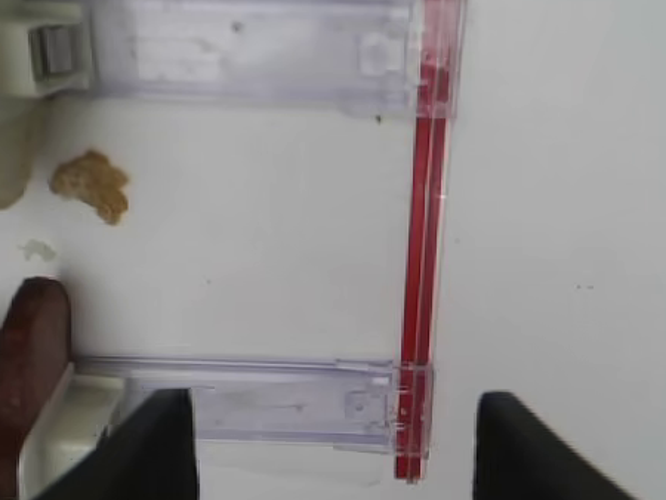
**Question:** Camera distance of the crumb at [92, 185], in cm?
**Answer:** 24.7 cm

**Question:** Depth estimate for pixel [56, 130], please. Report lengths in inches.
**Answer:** 9.5 in

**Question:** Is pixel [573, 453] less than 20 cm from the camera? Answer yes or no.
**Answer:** yes

